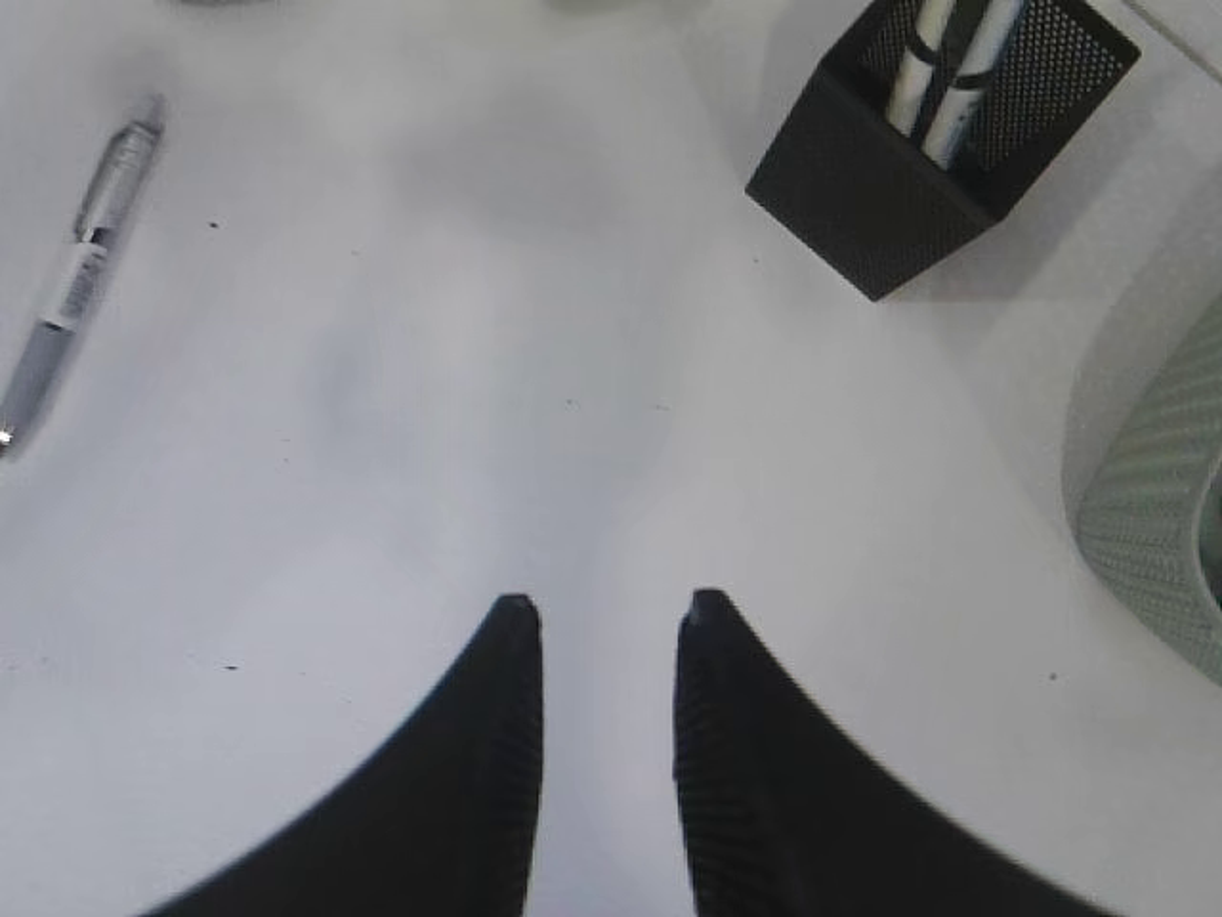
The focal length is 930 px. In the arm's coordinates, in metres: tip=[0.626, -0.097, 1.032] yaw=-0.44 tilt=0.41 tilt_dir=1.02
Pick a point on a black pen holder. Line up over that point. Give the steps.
Black pen holder: at (854, 190)
Spot straight below the gripper: (562, 477)
Error right in the image ≈ 0.095 m
Error up in the image ≈ 0.100 m
Image right, in the arm's axes = (cos(yaw), sin(yaw)) = (cos(-0.44), sin(-0.44)) = (0.905, -0.426)
Image up, in the arm's axes = (-sin(yaw), cos(yaw)) = (0.426, 0.905)
Move = error right × image right + error up × image up = 0.095 × (0.905, -0.426) + 0.100 × (0.426, 0.905) = (0.129, 0.050) m
Goal = tip + move = (0.626, -0.097) + (0.129, 0.050) = (0.755, -0.047) m
Length of the move = √(0.129² + 0.050²) = 0.138 m
Lined up before the move (within 0.02 m)? 0.138 ≥ 0.02, so no
